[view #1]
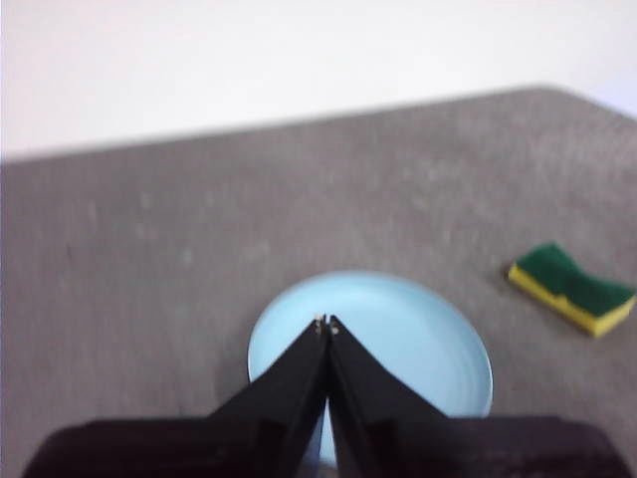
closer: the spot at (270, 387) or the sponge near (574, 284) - The spot at (270, 387)
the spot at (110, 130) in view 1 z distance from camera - 72 centimetres
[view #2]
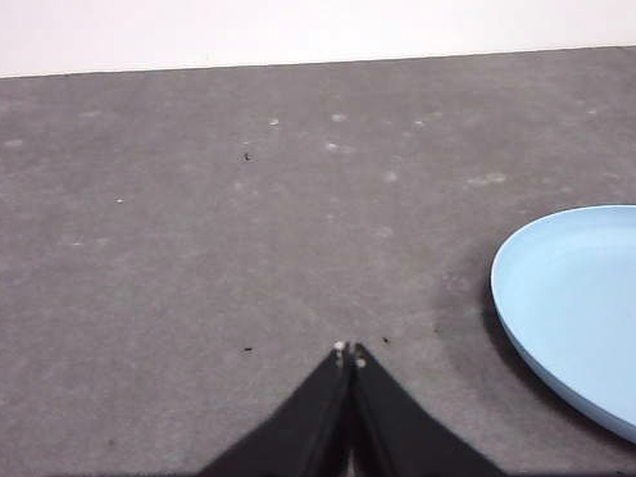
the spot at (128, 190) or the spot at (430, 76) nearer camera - The spot at (128, 190)
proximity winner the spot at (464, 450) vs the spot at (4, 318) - The spot at (464, 450)
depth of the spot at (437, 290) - 35 centimetres
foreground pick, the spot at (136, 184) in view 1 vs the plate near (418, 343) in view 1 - The plate near (418, 343) in view 1
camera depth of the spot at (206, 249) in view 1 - 53 centimetres
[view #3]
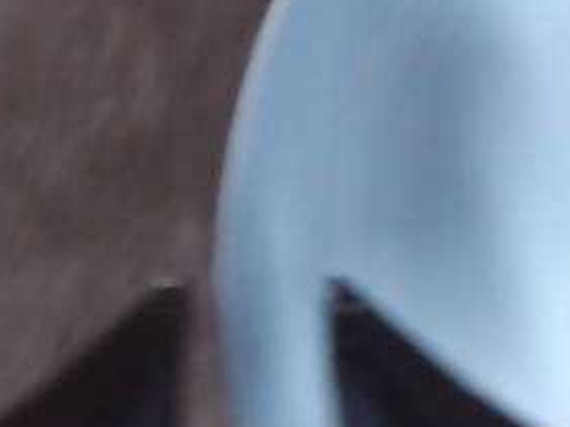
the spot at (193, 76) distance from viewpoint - 16 centimetres
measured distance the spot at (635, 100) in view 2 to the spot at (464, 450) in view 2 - 64 centimetres
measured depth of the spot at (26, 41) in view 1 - 60 centimetres
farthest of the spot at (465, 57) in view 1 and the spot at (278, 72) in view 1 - The spot at (465, 57) in view 1
